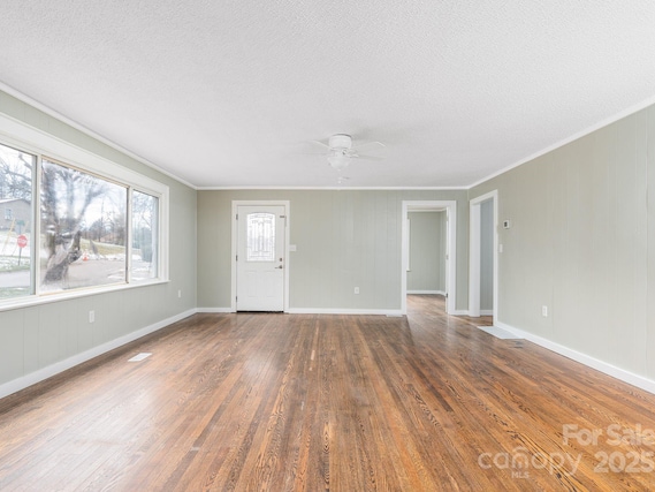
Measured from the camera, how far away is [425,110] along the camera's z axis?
2745 mm

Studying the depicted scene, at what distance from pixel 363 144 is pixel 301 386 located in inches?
102

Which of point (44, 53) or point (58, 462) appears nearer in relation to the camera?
point (58, 462)

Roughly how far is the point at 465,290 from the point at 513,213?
193 centimetres

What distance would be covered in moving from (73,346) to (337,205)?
4398 mm

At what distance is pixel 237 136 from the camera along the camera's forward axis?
3314mm

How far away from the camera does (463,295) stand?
6.00 meters

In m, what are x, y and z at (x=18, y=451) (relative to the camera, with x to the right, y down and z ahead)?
(-1.70, 1.13, 1.65)

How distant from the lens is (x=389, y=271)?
19.6 feet

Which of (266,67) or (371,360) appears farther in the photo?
(371,360)

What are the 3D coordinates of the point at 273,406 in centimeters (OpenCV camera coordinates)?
(-40, 116, 226)

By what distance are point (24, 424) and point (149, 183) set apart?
3170 mm

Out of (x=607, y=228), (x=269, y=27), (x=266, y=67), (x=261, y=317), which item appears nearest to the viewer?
(x=269, y=27)

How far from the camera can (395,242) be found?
596 cm

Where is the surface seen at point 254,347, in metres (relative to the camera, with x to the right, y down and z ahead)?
(-0.88, 1.21, 3.71)

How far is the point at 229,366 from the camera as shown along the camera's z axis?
3.03m

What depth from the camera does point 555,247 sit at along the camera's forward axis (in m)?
3.78

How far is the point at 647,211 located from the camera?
274cm

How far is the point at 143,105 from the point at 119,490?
2.66 meters

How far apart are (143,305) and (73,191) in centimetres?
175

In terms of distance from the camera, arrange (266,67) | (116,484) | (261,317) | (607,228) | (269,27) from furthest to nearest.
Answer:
(261,317) > (607,228) > (266,67) > (269,27) > (116,484)

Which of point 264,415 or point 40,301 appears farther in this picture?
point 40,301

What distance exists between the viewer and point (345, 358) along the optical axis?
133 inches
